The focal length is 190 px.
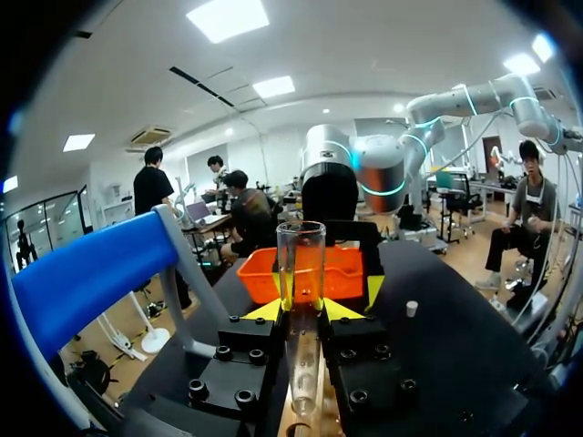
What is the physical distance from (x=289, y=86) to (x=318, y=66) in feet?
2.074

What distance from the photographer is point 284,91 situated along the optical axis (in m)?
2.648

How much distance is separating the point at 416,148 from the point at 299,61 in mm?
2473

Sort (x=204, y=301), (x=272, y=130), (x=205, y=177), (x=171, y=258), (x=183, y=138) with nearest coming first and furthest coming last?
(x=171, y=258) → (x=204, y=301) → (x=183, y=138) → (x=272, y=130) → (x=205, y=177)

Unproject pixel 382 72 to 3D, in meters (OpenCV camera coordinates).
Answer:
(1.301, -2.497, 2.143)

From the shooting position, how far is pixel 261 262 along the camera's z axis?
53.0 cm

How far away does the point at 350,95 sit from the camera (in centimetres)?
304.3

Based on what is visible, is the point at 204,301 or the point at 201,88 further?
the point at 201,88

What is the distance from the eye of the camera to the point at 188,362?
0.245 metres

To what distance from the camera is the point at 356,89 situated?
9.537ft

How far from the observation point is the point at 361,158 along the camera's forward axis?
33.5 centimetres

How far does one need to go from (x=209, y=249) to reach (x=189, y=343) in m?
2.395

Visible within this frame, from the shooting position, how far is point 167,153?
397.4cm

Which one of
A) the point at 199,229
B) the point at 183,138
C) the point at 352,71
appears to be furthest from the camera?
the point at 183,138

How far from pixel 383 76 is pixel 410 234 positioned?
2.650 meters

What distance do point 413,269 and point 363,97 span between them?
385.9 centimetres

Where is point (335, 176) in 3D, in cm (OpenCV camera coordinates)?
(4.0, -6.0, 21.7)

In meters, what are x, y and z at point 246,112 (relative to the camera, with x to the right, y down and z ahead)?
(-1.095, -2.320, 3.278)

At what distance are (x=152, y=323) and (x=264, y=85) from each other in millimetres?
3397

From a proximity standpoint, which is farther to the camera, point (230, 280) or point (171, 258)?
point (230, 280)

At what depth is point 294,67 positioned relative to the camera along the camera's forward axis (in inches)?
79.04

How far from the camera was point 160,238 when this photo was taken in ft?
0.604

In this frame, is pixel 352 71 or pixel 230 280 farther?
pixel 352 71
